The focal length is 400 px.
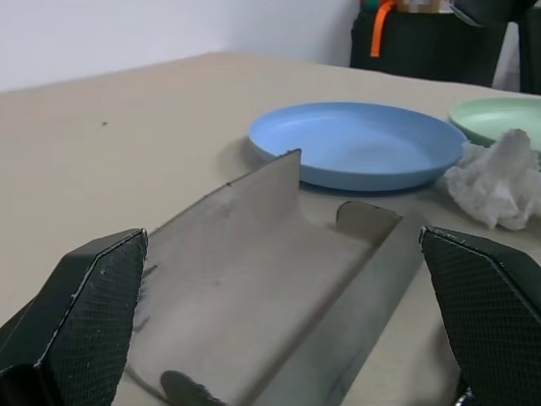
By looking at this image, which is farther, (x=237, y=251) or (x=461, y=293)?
(x=237, y=251)

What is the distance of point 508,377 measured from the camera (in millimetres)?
69

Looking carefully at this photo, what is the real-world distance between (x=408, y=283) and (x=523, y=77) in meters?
1.045

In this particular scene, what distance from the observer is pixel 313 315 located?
0.202m

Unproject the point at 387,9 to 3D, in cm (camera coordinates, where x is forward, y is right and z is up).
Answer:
(119.3, 34.2, 56.7)

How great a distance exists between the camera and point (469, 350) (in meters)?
0.082

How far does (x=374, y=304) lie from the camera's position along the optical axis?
0.566ft

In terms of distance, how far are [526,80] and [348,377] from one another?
43.66 inches

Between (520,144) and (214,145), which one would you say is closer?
(520,144)

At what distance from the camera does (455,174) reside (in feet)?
0.937

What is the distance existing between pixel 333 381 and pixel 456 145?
0.268 m

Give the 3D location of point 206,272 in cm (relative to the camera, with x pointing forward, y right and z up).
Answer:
(21.7, -3.5, -3.8)

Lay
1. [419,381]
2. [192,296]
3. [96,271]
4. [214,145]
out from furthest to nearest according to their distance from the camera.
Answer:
[214,145] > [192,296] > [419,381] > [96,271]

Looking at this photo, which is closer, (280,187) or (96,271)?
(96,271)

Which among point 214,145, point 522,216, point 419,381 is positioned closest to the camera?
point 419,381

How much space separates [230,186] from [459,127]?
0.914 ft

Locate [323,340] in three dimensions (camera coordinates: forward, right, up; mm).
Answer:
(152, 20, -52)

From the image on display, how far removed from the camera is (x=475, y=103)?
0.487m

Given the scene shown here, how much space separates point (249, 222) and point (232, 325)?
0.206 ft

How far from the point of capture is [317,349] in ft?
0.488

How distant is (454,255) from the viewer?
0.088m

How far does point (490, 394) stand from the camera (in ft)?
0.243

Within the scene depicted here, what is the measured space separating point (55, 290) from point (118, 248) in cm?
1.9
